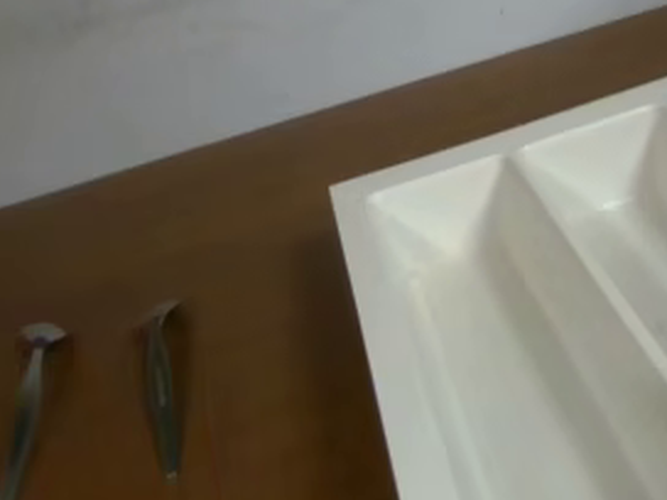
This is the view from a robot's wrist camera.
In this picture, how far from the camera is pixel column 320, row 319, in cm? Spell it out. Forty-one centimetres
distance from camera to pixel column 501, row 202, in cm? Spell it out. Thirty-nine centimetres
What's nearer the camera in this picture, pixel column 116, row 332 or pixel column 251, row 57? Pixel column 116, row 332
